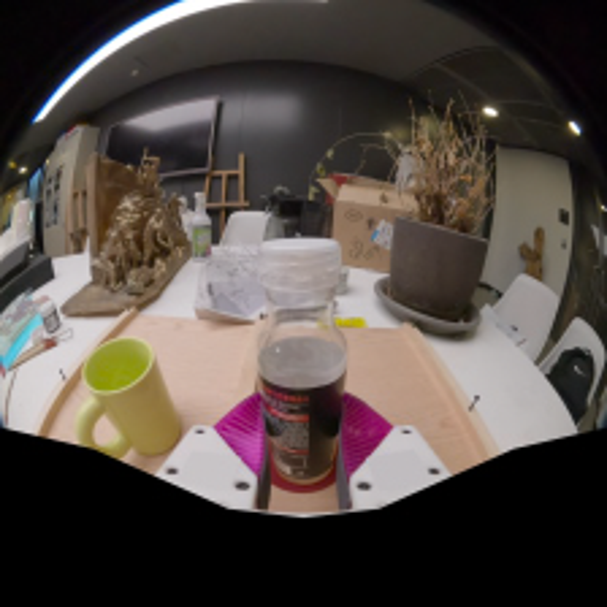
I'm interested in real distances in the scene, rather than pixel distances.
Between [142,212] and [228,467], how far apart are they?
658 mm

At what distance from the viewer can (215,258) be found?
690mm

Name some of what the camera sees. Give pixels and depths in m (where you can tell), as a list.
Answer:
- light wooden board (413, 369): 0.317 m
- white chair (573, 334)
- crumpled white bag (231, 283): 0.537 m
- cardboard box (367, 212): 0.679 m
- clear bottle (302, 402)
- yellow-green mug (126, 396): 0.125 m

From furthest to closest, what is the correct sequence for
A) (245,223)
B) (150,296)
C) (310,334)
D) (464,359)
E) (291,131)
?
(291,131), (245,223), (150,296), (464,359), (310,334)

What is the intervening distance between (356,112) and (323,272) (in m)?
2.643

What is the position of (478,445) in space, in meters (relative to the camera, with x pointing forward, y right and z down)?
(0.171, 0.198, 0.164)

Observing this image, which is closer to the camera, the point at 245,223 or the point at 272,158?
the point at 245,223

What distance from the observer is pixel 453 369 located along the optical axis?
1.041 feet

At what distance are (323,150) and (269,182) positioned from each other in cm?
63.4

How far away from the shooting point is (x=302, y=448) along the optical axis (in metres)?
0.115

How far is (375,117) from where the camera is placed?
1829 millimetres

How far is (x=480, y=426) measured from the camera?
0.188 m

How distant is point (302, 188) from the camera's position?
7.018 feet

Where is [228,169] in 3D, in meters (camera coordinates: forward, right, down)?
(1.978, -0.747, -1.306)

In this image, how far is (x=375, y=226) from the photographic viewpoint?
69.1 cm

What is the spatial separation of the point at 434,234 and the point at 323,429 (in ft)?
1.237

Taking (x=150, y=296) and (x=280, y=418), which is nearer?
(x=280, y=418)

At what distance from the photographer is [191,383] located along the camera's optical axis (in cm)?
26.0
